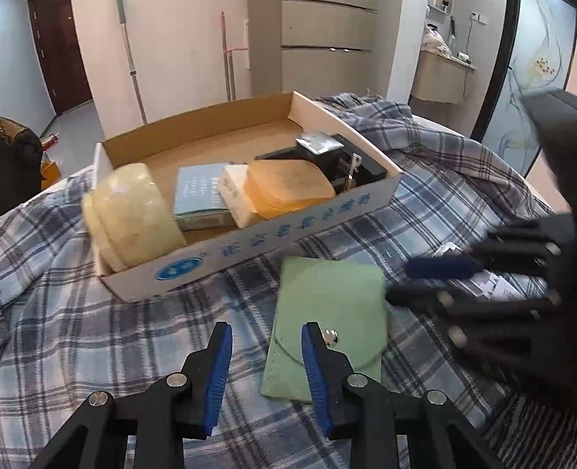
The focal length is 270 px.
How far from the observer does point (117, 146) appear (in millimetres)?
231

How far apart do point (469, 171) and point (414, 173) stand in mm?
87

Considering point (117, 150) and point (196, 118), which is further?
point (196, 118)

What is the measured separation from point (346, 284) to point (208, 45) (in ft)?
5.12

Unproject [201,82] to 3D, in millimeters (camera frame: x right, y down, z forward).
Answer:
(-483, -900, 1321)

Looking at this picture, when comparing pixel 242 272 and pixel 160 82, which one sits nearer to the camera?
pixel 242 272

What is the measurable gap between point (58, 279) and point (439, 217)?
35.1 cm

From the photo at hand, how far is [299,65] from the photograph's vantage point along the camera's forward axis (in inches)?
42.60

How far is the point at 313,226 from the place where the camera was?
0.20 m

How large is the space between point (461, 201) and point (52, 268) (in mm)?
414

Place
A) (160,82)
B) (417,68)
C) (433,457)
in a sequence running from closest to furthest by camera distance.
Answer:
(433,457) → (160,82) → (417,68)

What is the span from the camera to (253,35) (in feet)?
3.84

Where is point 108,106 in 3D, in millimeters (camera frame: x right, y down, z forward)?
(-991, -764, 1139)

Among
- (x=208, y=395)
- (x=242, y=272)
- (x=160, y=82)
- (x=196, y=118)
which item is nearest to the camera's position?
(x=208, y=395)

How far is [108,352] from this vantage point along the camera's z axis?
0.13 meters

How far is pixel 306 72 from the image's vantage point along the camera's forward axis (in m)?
1.12

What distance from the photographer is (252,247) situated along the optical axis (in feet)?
0.58

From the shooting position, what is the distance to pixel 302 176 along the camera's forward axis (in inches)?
7.20

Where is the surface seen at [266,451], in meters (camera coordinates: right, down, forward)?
(-0.009, 0.111, 0.105)

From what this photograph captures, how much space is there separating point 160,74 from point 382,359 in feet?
5.24

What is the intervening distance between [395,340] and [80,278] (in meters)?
0.24

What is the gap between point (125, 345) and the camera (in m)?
0.14

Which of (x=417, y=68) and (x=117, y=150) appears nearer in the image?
(x=117, y=150)
